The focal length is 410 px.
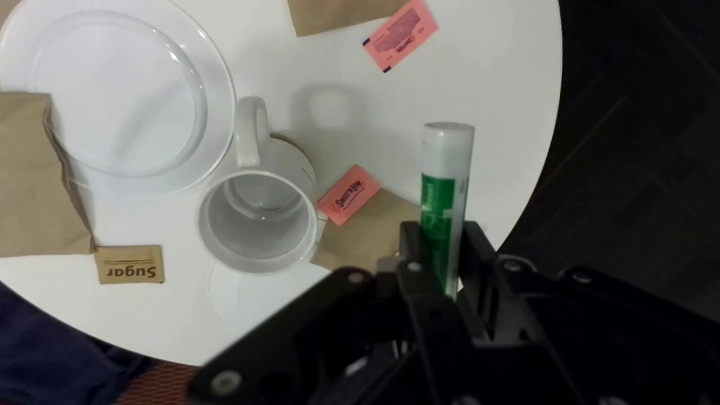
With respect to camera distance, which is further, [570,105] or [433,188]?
[570,105]

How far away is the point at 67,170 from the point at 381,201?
29.6 cm

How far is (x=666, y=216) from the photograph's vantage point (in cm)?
140.3

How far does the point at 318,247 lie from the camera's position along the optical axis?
1.465ft

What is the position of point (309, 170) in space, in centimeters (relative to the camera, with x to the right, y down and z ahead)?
(-4.8, -2.9, 36.3)

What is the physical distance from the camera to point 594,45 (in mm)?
1135

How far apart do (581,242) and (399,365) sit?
1.506 meters

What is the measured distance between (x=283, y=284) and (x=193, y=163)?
6.55 inches

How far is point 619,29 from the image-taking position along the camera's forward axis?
1.125 m

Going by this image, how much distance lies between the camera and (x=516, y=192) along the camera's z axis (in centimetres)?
45.0

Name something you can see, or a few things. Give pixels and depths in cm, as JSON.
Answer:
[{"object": "green marker", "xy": [444, 185], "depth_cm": 14.7}, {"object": "mug", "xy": [256, 225], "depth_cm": 39.5}]

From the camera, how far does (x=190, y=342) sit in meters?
0.494

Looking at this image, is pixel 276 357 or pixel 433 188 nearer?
pixel 276 357

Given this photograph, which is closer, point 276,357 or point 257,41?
point 276,357

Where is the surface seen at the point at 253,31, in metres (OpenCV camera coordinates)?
(-0.093, -0.146, 0.351)

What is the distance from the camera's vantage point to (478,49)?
1.247ft

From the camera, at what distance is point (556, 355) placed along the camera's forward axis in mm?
82

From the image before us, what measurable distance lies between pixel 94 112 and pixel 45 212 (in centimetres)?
11.7
